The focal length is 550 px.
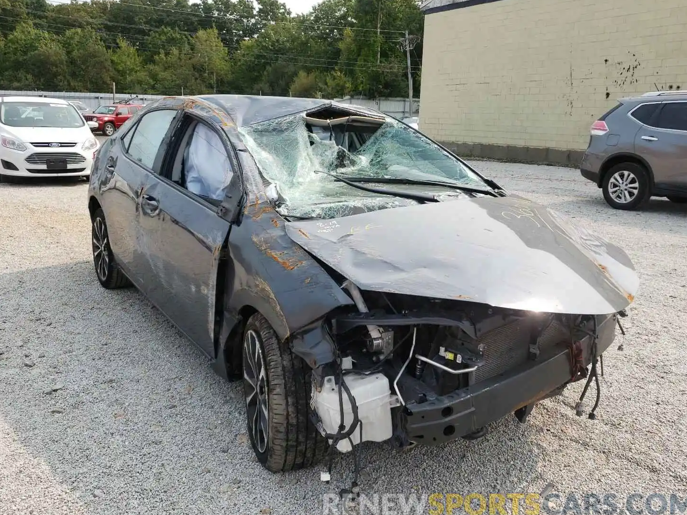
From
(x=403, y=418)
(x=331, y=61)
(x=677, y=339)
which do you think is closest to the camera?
(x=403, y=418)

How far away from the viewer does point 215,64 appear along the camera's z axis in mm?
72227

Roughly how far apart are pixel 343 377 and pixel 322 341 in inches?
6.5

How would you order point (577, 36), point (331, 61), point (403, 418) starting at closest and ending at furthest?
point (403, 418) < point (577, 36) < point (331, 61)

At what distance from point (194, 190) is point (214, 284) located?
0.72 m

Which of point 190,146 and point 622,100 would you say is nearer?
point 190,146

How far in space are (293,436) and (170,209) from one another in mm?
1650

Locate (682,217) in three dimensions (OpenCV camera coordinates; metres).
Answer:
(5.11, -0.61, 8.45)

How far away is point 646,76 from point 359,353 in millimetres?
14934

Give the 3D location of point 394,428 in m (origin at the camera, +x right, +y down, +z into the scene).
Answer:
(0.20, 0.67, 2.19)

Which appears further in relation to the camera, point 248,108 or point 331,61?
point 331,61

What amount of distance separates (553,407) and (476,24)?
56.4 feet

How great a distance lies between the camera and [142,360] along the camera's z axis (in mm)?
3696

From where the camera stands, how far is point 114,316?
14.5 feet

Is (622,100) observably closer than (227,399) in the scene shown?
No

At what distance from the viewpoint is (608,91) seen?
48.8 feet

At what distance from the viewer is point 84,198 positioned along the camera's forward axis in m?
9.65

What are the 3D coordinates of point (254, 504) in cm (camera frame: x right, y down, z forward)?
(-38, 106, 238)

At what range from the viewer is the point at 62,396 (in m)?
3.23

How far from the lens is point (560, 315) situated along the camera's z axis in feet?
8.18

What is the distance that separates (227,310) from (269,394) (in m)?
0.56

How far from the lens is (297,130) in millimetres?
3482

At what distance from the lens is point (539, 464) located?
267 cm
